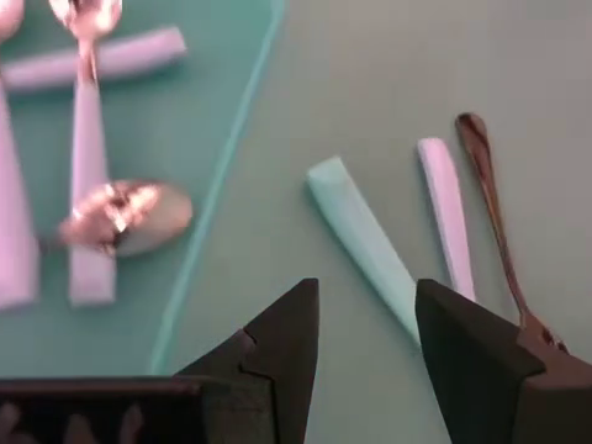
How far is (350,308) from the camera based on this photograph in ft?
0.58

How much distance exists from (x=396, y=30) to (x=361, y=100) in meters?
0.06

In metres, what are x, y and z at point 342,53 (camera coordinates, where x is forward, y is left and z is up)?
(0.215, -0.025, 0.091)

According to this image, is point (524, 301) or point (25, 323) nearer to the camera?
point (25, 323)

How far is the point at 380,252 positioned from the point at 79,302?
0.12 meters

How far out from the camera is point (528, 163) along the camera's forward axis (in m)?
0.22

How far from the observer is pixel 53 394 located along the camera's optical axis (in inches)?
1.47

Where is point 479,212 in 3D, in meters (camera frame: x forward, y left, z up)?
(0.204, -0.097, 0.005)

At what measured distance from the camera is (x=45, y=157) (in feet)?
0.55

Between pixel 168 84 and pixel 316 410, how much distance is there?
15.8 centimetres

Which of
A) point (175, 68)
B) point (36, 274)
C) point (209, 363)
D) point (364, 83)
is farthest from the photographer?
point (364, 83)

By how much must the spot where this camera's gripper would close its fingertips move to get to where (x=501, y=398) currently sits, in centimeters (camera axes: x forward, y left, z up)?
(-4.8, -1.2, -0.8)

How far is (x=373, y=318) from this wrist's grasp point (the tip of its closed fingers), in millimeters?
74

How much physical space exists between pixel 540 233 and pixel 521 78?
0.334ft

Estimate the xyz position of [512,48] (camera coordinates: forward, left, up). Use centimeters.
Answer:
(24.4, -13.9, 11.2)

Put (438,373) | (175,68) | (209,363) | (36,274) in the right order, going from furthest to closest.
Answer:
(175,68) > (36,274) > (438,373) > (209,363)

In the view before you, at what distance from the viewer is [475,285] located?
0.19 metres

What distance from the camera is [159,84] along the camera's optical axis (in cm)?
18.9

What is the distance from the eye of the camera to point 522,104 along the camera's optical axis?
0.23 meters

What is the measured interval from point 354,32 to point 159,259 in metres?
0.16

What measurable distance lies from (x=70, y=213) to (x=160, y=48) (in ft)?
0.26

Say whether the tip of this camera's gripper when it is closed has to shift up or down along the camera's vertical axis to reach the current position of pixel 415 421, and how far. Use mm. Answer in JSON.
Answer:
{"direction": "down", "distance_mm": 66}

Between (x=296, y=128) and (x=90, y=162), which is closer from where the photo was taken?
(x=90, y=162)

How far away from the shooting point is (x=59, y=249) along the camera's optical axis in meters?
0.16

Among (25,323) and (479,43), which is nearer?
(25,323)

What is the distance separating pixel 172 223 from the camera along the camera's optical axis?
165 mm

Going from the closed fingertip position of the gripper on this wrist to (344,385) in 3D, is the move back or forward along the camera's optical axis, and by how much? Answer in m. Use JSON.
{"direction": "forward", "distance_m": 0.059}
